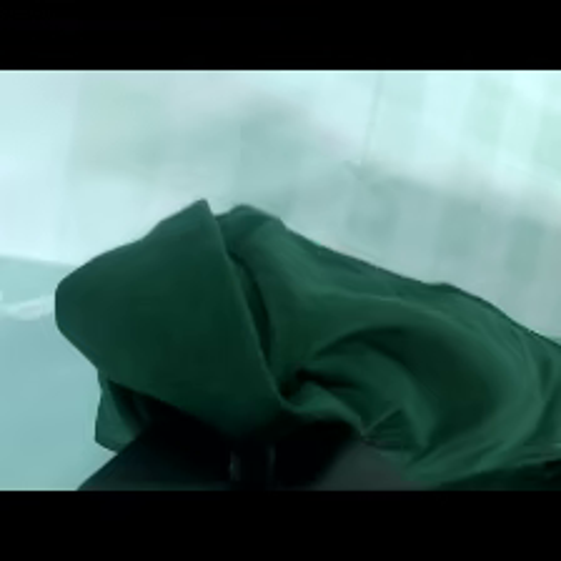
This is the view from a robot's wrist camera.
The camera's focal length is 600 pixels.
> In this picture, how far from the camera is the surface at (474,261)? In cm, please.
Approximately 41.0 centimetres.
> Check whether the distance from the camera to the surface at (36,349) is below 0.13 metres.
No.
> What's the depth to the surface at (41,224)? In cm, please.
Approximately 25.1 centimetres.
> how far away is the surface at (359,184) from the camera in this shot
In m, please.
Approximately 0.344 metres.
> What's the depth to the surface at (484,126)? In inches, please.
Approximately 15.6 inches.
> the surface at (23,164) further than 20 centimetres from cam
Yes.
